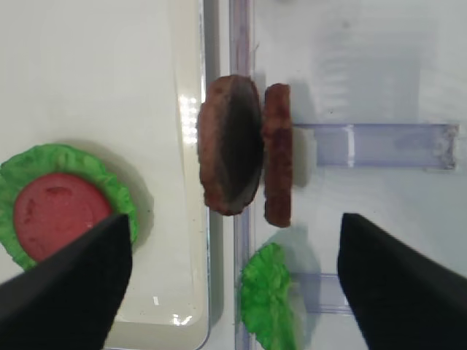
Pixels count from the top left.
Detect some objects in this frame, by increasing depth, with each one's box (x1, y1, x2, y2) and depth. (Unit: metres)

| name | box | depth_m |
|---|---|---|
| brown toy burger patty | [262, 84, 293, 228] | 0.186 |
| brown toy burger patty | [197, 75, 263, 215] | 0.210 |
| white plastic tray | [231, 0, 467, 350] | 0.263 |
| red toy tomato slice | [14, 173, 112, 262] | 0.276 |
| white plastic tray | [0, 0, 209, 350] | 0.282 |
| green toy lettuce | [0, 144, 138, 270] | 0.282 |
| green toy lettuce | [241, 243, 297, 350] | 0.290 |

